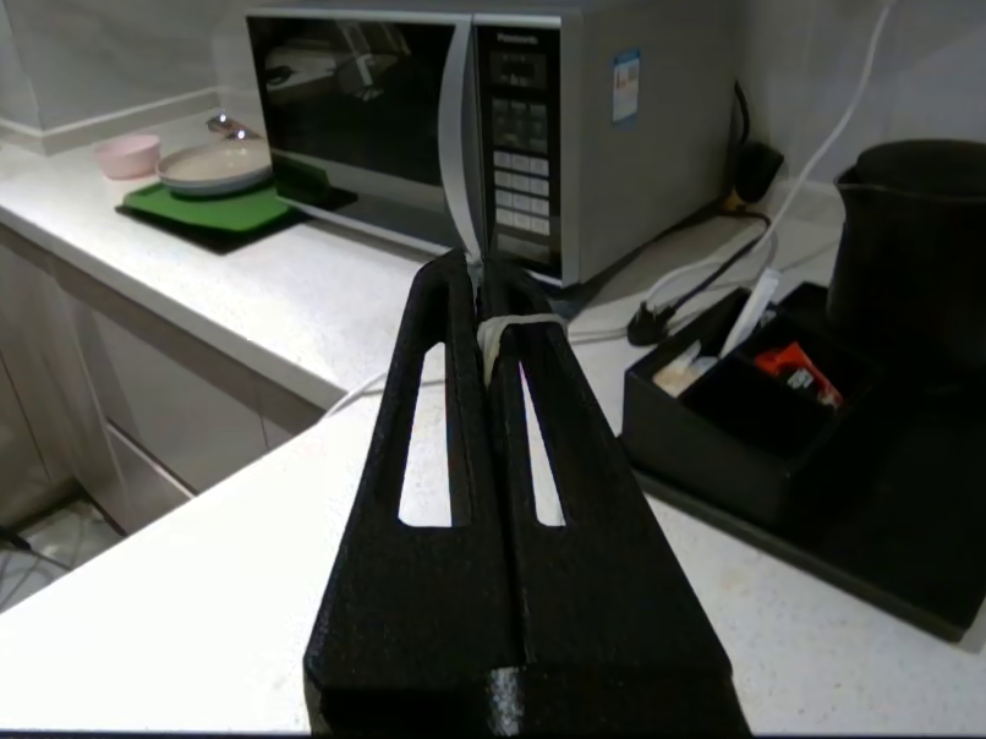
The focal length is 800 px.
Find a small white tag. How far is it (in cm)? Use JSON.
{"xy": [629, 61], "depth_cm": 74.4}
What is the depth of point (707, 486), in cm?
52.8
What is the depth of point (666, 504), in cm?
55.6
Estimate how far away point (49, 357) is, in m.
1.556
